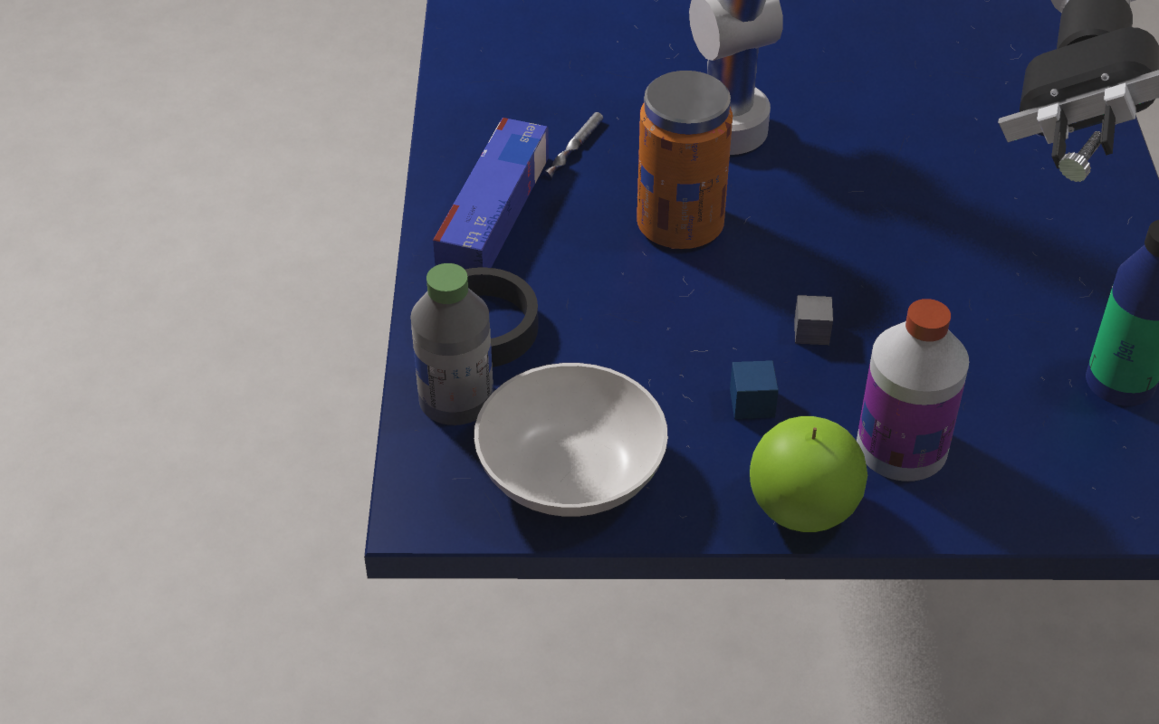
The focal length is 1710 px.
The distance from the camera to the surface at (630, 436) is 1.3 meters.
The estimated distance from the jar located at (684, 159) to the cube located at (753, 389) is 0.2 meters.
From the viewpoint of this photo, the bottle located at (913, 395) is 1.2 meters away.
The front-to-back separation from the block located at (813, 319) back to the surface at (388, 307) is 1.4 meters.
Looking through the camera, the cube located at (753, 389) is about 1.3 meters away.
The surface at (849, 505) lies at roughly 1.2 meters from the camera.
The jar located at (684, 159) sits 1.4 meters from the camera.
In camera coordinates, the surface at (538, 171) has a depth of 1.5 meters.
